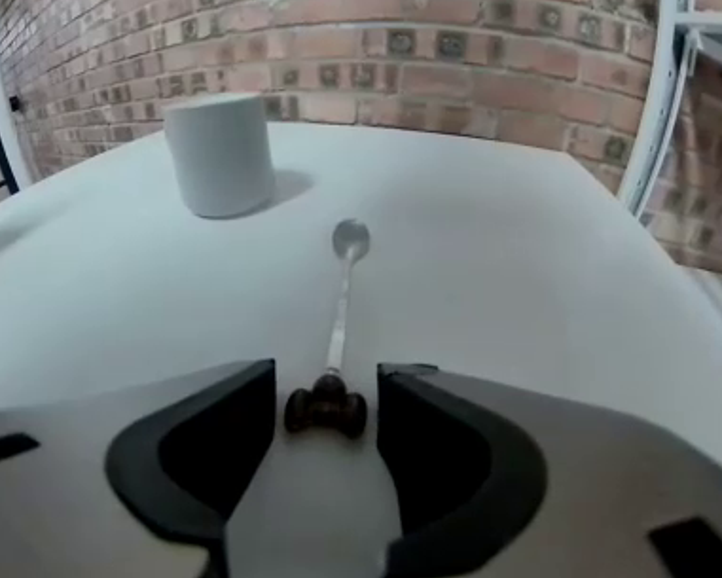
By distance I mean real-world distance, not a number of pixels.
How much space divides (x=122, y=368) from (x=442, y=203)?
26.9cm

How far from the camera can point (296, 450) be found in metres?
0.11

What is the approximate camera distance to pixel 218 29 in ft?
1.23

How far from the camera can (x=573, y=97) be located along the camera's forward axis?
13.61 inches

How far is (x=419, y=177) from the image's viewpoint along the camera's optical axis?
29.7 centimetres

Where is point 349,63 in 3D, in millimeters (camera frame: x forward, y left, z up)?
(393, 10, 385)

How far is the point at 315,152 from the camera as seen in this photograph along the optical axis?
1.150 ft

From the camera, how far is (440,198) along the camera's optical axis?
264 millimetres

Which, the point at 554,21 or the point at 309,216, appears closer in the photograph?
the point at 309,216

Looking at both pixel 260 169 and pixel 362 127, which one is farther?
pixel 362 127

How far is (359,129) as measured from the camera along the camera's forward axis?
1.465ft

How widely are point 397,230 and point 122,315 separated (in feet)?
0.65

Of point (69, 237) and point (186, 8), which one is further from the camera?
point (186, 8)

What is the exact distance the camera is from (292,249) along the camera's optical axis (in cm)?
19.5

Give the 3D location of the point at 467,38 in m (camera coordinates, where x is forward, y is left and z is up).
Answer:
(0.328, -0.182, 0.375)

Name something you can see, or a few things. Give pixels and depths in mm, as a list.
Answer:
- spoon (340, 304): 162 mm
- cup (222, 152): 176 mm

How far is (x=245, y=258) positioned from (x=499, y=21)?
1.623 ft

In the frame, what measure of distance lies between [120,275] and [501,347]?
24.4cm
